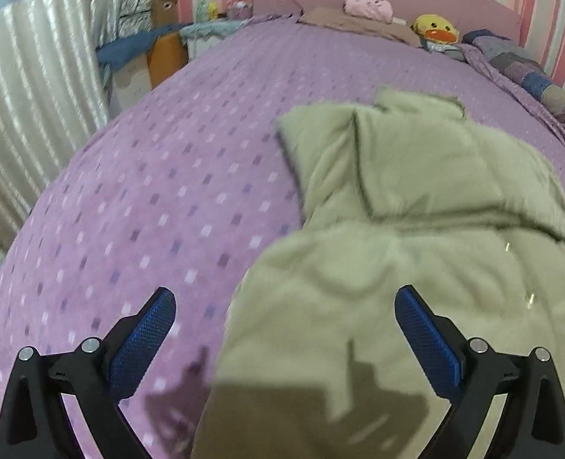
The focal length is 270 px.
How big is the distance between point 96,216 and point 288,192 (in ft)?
0.81

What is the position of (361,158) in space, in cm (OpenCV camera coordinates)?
(8.8, -7.8, 28.1)

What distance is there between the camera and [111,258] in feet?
0.81

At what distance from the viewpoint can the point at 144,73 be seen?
1.36 metres

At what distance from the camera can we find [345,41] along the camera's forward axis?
0.87m

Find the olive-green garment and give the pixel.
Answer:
(414, 242)

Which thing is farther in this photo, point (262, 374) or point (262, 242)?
point (262, 242)

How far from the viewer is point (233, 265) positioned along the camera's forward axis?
0.830 ft

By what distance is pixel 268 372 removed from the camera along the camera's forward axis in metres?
0.14

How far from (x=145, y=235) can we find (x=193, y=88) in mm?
406

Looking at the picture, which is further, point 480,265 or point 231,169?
point 231,169

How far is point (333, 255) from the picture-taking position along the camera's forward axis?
0.19 meters

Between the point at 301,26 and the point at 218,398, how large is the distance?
145.9cm

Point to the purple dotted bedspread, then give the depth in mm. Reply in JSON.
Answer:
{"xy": [132, 199], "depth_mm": 302}

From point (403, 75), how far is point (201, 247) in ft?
2.50

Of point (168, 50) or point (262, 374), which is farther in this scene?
point (168, 50)

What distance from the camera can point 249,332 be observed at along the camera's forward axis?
153 mm

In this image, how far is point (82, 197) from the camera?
302 mm

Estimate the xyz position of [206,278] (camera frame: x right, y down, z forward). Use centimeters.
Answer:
(-7.1, 4.6, 24.3)
